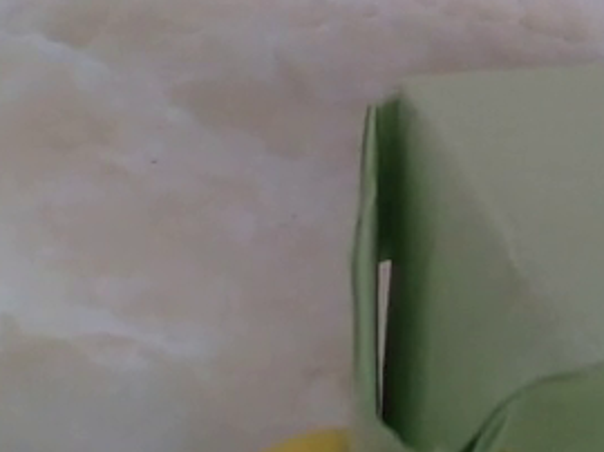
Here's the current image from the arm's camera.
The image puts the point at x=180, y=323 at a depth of 19 cm.
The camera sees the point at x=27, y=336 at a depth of 18 cm.
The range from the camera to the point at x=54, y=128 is 20 cm.
